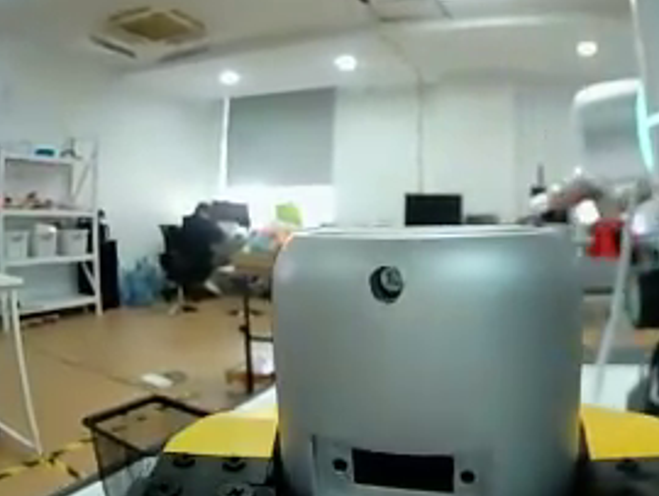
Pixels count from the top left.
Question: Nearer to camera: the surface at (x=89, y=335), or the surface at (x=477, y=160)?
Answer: It looks like the surface at (x=89, y=335) is nearer.

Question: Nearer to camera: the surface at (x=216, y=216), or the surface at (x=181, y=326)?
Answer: It looks like the surface at (x=181, y=326) is nearer.

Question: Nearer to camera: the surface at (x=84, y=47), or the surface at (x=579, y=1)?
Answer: It looks like the surface at (x=579, y=1) is nearer.

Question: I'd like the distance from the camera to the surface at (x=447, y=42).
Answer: Around 4.21 m.

